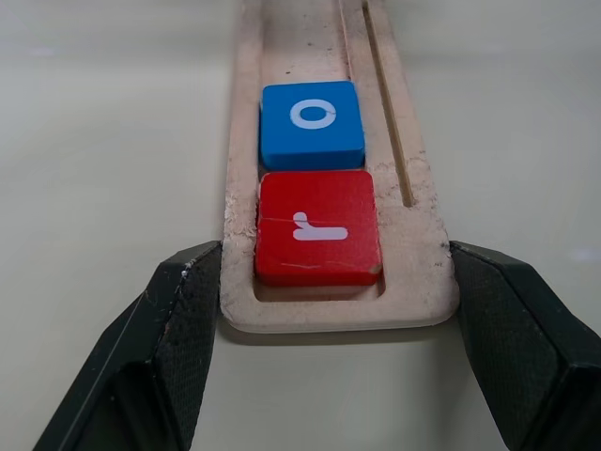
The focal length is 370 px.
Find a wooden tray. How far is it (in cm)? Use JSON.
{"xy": [293, 41], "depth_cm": 14.8}
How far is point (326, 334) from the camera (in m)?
0.10
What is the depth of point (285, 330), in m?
0.09
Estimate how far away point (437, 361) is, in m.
0.09
